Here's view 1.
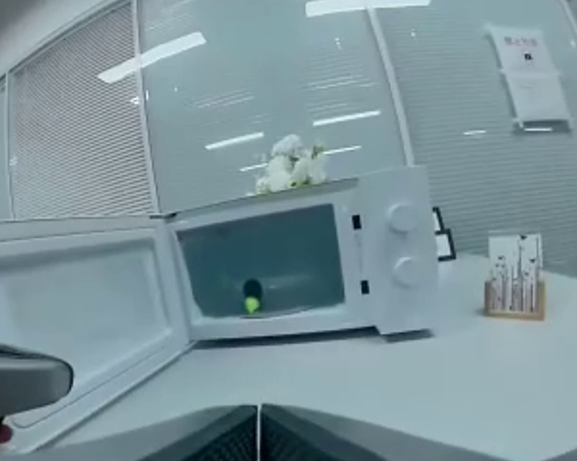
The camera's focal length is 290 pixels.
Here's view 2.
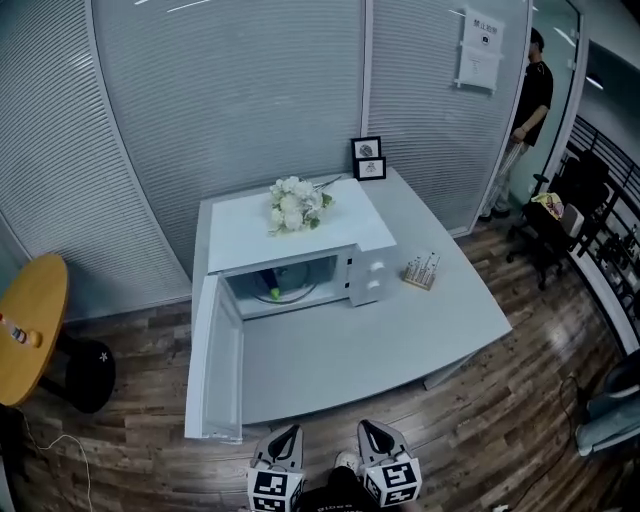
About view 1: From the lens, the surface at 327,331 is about 46.0 centimetres away.
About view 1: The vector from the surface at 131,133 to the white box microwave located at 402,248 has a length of 132.8 centimetres.
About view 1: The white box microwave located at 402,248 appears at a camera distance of 40.6 centimetres.
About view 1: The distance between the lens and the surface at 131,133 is 124.8 centimetres.
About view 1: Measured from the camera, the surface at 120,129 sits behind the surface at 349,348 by 84.0 centimetres.
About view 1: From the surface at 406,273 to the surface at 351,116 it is 89.6 centimetres.
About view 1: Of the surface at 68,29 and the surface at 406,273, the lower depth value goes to the surface at 406,273.
